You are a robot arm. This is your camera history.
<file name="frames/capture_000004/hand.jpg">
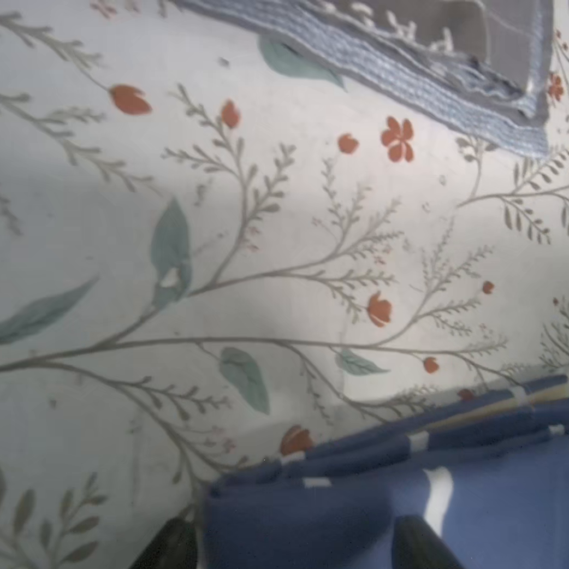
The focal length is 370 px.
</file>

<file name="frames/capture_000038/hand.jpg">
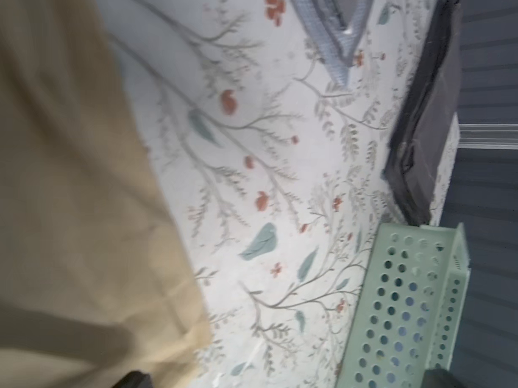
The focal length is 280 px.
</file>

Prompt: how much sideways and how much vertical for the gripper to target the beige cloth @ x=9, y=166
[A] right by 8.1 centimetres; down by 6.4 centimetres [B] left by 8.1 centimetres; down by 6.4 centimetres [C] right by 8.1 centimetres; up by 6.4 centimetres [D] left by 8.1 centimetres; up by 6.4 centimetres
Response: D

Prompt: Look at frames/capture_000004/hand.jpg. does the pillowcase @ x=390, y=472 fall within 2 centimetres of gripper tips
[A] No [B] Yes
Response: A

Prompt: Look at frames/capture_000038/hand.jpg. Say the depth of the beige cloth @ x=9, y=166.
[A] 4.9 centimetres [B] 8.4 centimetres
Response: B

